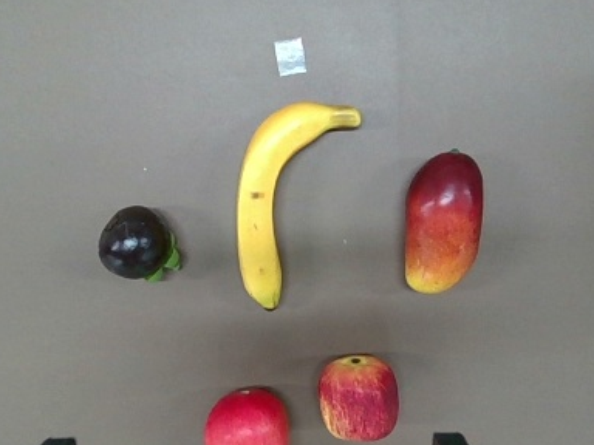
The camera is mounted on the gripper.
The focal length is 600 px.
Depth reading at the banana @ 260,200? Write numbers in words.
Fifty centimetres
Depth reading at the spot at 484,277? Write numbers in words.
Fifty-four centimetres
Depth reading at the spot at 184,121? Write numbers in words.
Fifty-three centimetres
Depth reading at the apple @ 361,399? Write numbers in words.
Fifty centimetres
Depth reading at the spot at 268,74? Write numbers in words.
Fifty-two centimetres
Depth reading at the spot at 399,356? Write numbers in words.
Fifty-six centimetres
